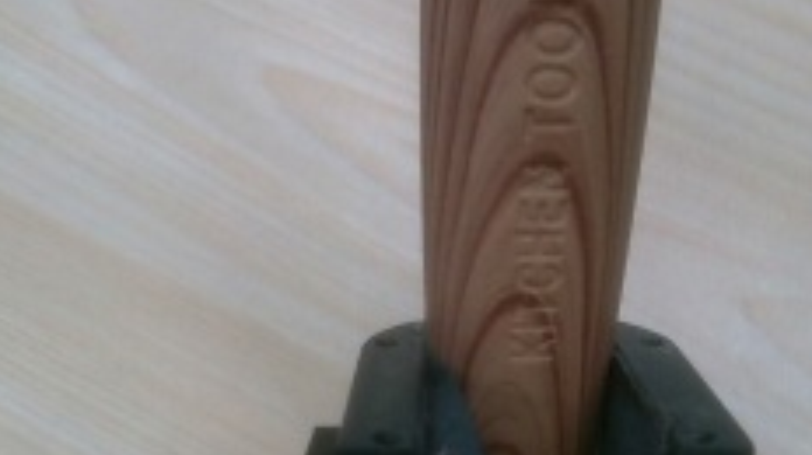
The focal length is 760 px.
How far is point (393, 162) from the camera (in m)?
0.209
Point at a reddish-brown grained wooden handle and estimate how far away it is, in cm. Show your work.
Pixel: (544, 211)
Edge pixels: (425, 243), (628, 243)
Size in the image = 628 − 425 = 203 px
Actual size ≈ 2.3 cm
Depth = focal length × actual size / size in the image = 760 × 2.3 / 203 = 8.6 cm
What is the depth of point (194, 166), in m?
0.212
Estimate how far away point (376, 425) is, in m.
0.079
